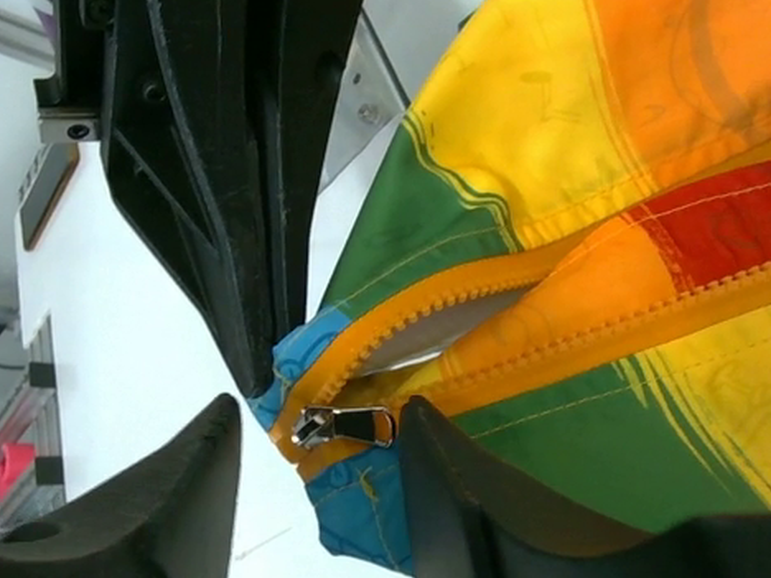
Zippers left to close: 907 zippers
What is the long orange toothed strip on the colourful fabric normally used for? Fastening the fabric closed
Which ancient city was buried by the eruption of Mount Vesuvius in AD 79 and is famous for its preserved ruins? Pompeii
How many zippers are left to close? 907 zippers
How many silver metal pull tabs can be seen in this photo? One
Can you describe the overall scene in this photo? A colourful fabric item in yellow, green, blue, orange and red lies partly open along an orange zipper. Black gripper parts are close to the silver zipper slider, and a black mechanical part reaches down from the top. A white surface is underneath.
